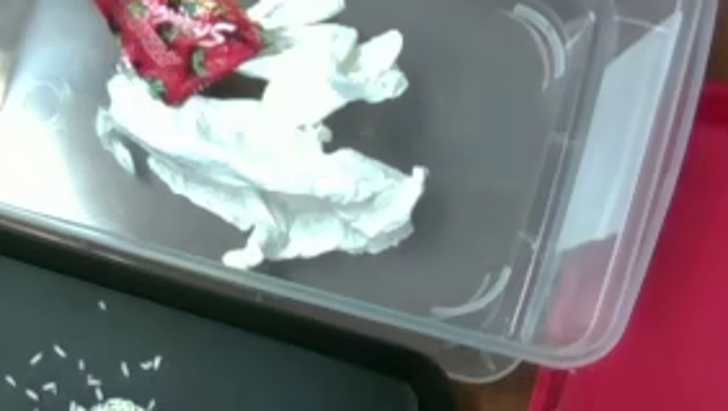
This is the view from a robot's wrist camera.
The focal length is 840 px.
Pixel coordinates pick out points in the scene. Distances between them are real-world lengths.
| the point at (220, 130) / the point at (512, 171) distance | 13.3 centimeters |
| the point at (414, 9) to the point at (455, 316) dist | 14.4 centimeters |
| the point at (73, 45) observed depth | 39.7 centimeters |
